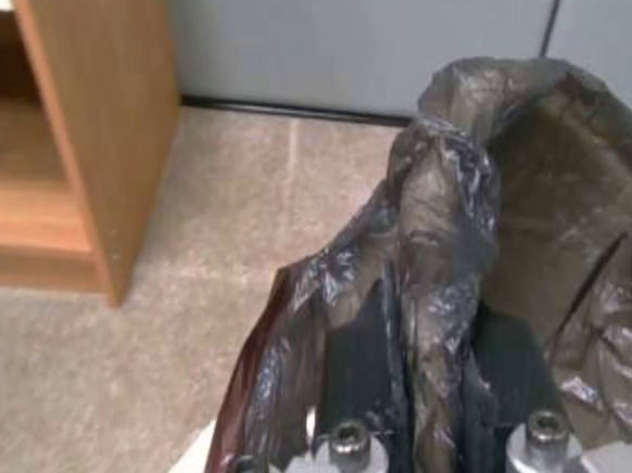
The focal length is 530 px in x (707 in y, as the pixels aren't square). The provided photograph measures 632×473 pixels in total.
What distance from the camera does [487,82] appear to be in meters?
0.154

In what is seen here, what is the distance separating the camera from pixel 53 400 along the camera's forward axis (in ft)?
1.972

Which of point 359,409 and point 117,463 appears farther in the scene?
point 117,463

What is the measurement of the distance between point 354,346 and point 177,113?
803 mm

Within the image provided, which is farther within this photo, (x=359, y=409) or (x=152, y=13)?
(x=152, y=13)

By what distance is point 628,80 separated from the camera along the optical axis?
804 millimetres

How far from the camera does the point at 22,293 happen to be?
69.1 centimetres

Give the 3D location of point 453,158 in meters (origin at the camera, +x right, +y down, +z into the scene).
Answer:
(0.035, -0.015, 0.136)

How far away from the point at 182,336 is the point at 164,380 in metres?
0.049

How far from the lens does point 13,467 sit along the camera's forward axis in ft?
1.828

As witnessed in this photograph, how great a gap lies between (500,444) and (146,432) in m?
0.542

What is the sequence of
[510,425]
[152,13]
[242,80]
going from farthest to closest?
[242,80] > [152,13] > [510,425]

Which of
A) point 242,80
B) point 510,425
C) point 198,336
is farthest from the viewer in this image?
point 242,80

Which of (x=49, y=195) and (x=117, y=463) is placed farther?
(x=49, y=195)

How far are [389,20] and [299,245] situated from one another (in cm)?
28.6

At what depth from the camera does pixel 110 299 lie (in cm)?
67.1

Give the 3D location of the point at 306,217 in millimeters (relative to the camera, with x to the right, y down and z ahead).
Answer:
(-11, -19, 771)

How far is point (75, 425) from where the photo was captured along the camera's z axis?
0.582 m

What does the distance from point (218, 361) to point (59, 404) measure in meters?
0.169

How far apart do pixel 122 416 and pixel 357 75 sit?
0.508m

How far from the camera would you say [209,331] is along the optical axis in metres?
0.655

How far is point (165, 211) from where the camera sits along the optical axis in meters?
0.772

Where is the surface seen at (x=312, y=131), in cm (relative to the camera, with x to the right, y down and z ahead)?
(-0.3, -12.5, 88.0)
